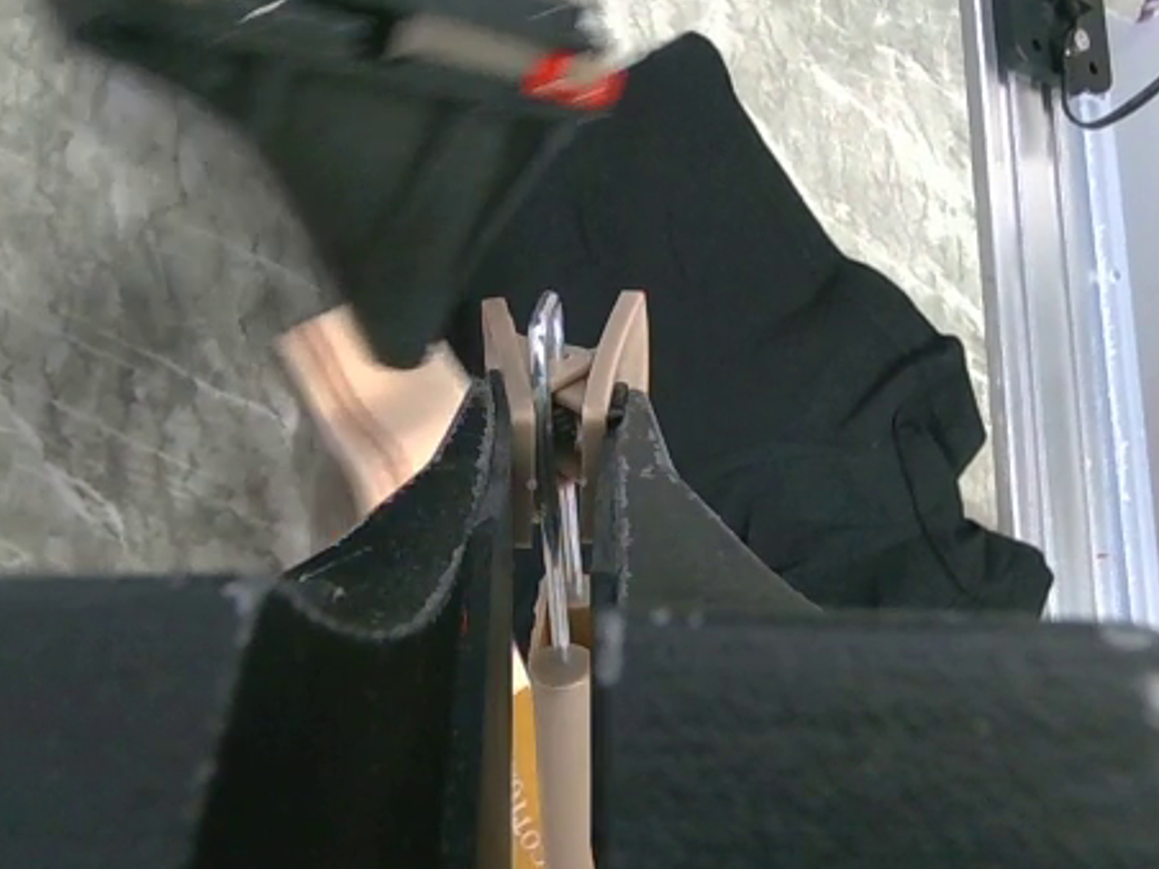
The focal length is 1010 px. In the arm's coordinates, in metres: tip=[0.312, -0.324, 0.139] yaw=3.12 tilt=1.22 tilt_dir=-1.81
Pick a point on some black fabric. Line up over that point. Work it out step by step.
Black fabric: at (814, 406)
Going straight down, the gripper lands at: (364, 470)
Gap right in the image ≈ 0.151 m
Gap up in the image ≈ 0.030 m
Image right, in the arm's axes = (cos(yaw), sin(yaw)) = (cos(3.12), sin(3.12)) = (-1.000, 0.022)
Image up, in the arm's axes = (-sin(yaw), cos(yaw)) = (-0.022, -1.000)
Move = gap right × image right + gap up × image up = 0.151 × (-1.000, 0.022) + 0.030 × (-0.022, -1.000) = (-0.152, -0.027) m
New position = tip + move = (0.312, -0.324) + (-0.152, -0.027) = (0.160, -0.351) m
Distance to move = √((-0.152)² + (-0.027)²) = 0.154 m
Lined up to begin with (within 0.02 m)? 0.154 ≥ 0.02, so no
